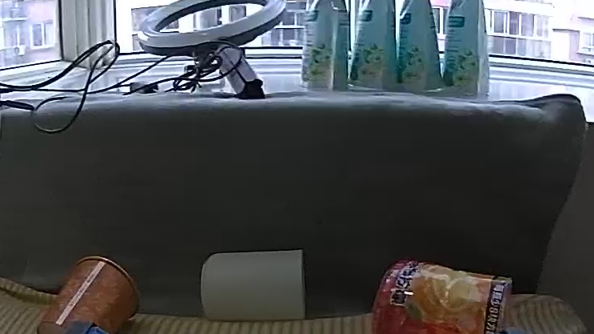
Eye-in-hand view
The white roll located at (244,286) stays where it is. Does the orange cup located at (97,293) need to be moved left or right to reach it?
Right.
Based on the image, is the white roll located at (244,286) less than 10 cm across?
Yes.
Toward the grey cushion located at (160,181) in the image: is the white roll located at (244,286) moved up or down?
Up.
